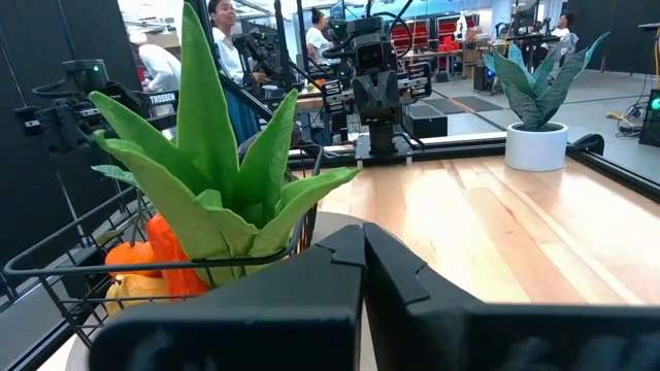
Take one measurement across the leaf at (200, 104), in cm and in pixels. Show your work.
Physical size ≈ 2.3 cm
Edges: (179, 110), (225, 98)
Size in pixels = √((225 - 179)² + (110 - 98)²) = 48 px
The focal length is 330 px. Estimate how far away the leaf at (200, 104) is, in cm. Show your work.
Depth = focal length × physical size / size in pixels = 330 × 2.3 / 48 = 15.8 cm
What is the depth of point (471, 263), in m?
0.382
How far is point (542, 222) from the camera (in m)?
0.447
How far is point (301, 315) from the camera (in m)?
0.035
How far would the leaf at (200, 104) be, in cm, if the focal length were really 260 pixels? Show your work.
Depth = focal length × physical size / size in pixels = 260 × 2.3 / 48 = 12.5 cm
